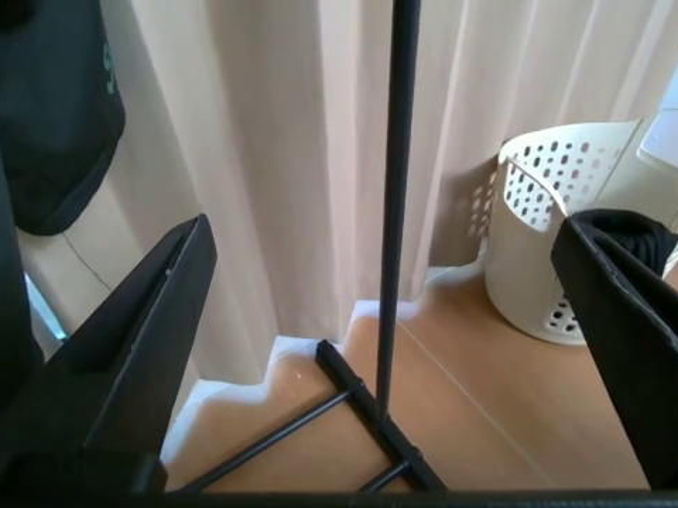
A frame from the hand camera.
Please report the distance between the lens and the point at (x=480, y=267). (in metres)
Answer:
I'd say 1.124m.
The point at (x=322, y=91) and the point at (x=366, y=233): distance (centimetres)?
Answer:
Approximately 37.5cm.
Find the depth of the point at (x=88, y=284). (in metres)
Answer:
About 0.566m.
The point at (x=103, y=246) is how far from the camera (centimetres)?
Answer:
Estimated at 57.5cm.
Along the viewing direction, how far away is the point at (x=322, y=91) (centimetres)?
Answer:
Around 56.7cm.
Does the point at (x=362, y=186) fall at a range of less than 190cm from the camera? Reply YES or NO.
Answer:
YES
